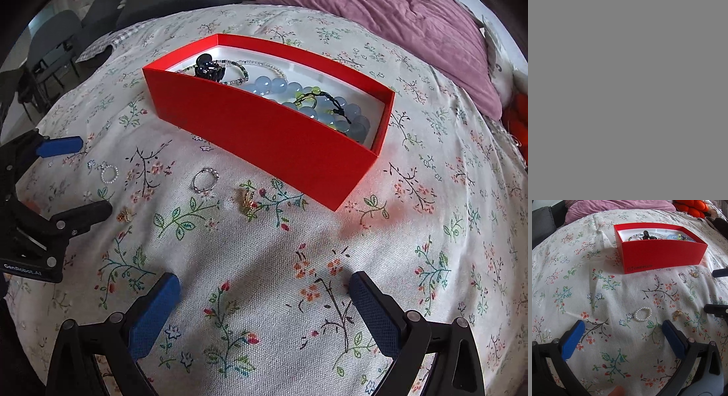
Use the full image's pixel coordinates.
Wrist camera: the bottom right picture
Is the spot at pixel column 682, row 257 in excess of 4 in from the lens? Yes.
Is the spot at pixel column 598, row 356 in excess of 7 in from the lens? No.
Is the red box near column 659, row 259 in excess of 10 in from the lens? No.
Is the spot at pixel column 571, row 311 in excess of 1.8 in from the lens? Yes.
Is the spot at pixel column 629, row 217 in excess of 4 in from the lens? Yes.
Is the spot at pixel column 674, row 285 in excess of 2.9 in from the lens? Yes.
